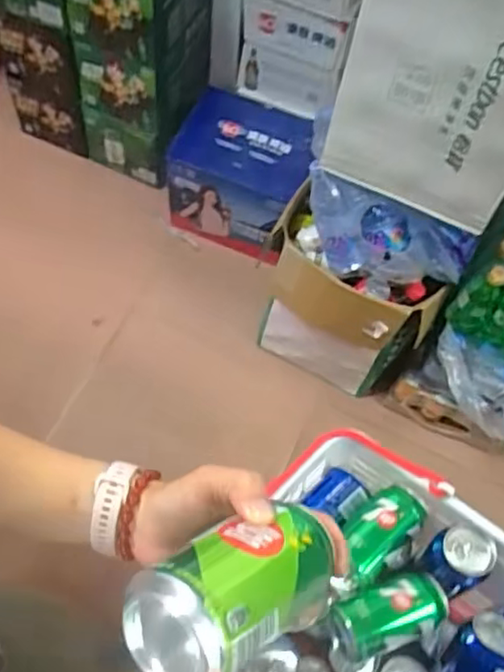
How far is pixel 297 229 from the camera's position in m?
1.350

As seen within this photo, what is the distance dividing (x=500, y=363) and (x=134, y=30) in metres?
1.003

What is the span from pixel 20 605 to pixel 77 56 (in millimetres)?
1379

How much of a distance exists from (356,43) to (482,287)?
0.477m

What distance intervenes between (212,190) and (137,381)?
52.1cm

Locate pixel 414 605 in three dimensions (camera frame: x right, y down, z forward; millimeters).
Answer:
(168, 279, 626)

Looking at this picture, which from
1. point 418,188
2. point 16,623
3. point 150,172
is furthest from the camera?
point 150,172

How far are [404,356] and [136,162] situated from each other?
0.852 metres

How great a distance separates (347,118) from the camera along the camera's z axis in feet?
3.382

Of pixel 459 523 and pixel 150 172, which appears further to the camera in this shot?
pixel 150 172

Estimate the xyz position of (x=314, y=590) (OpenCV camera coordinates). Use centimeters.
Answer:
(3.4, 13.8, 32.4)

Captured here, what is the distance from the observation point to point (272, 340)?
4.889 feet

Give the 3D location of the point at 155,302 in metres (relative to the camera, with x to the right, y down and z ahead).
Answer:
(-0.254, -0.070, 1.672)

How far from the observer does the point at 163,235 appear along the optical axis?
1819 millimetres

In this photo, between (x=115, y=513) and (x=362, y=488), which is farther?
(x=362, y=488)

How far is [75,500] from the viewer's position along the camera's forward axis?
360 millimetres

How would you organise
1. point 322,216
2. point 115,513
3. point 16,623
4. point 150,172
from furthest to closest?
1. point 150,172
2. point 322,216
3. point 16,623
4. point 115,513

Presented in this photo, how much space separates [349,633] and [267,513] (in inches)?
15.18

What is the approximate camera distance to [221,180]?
5.041 ft

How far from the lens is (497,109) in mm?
919

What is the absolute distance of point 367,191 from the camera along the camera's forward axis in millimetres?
1113

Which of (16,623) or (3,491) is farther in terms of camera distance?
(16,623)

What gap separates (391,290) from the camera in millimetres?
1266
